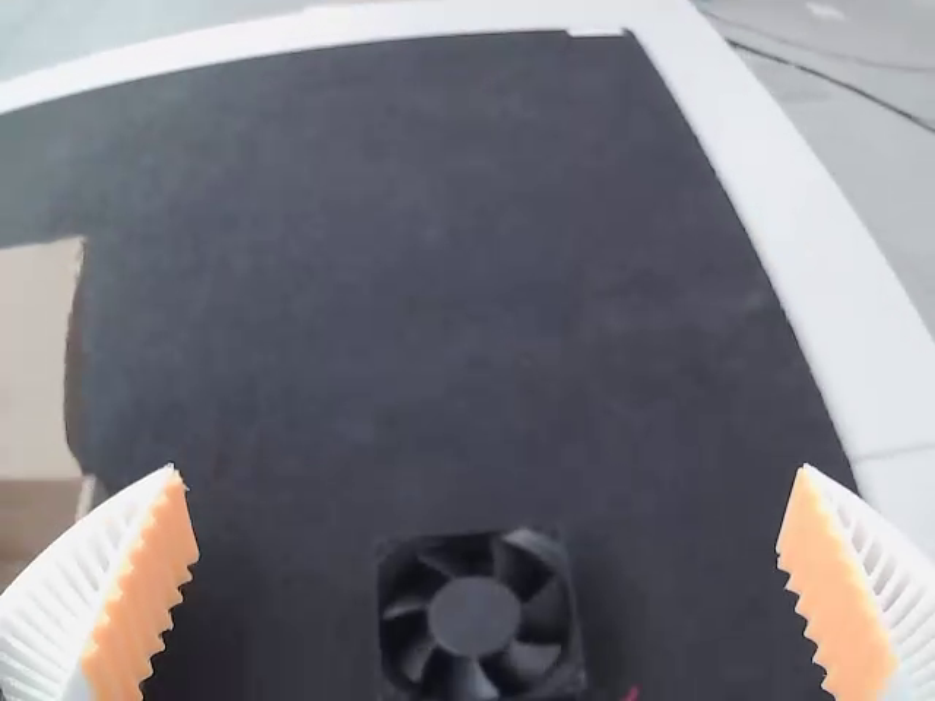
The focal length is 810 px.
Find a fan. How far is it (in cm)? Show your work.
Position in the image: (475, 615)
Opposite edges: (380, 628), (572, 610)
Apparent size = sqrt((572 - 380)^2 + (628 - 610)^2) = 193 px
True size: about 8.9 cm
Depth = focal length * true size / apparent size = 810 * 8.9 / 193 = 37.4 cm
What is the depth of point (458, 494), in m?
0.437
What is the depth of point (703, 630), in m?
0.372
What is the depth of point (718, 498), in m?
0.426
